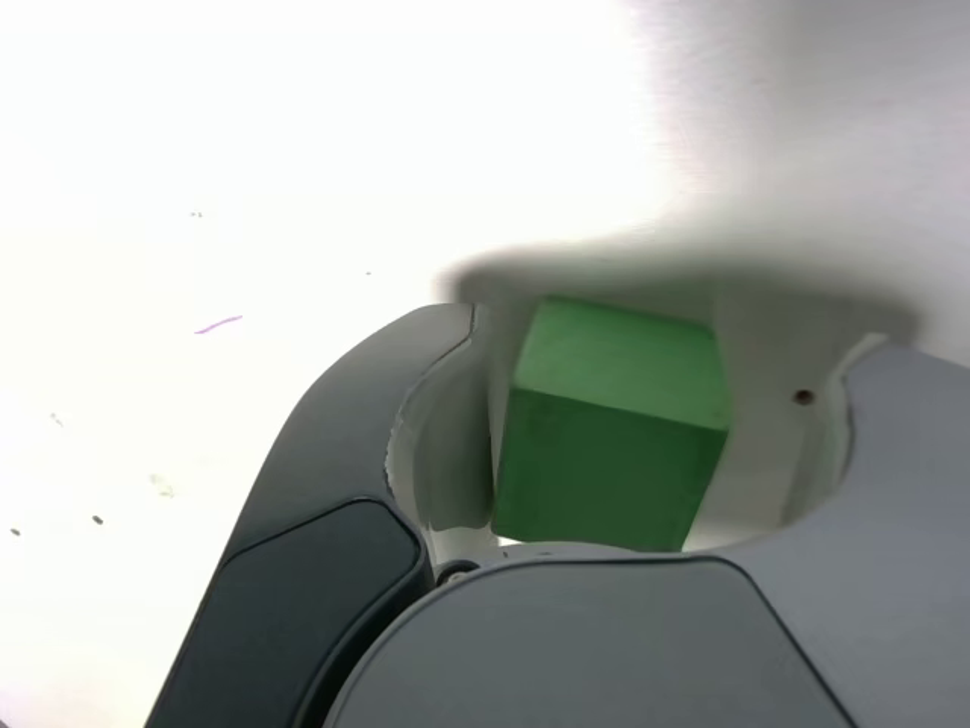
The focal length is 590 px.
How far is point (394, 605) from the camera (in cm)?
6.4
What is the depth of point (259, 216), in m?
0.15
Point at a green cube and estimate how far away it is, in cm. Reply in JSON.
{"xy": [617, 417], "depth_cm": 10.8}
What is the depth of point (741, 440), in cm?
14.8
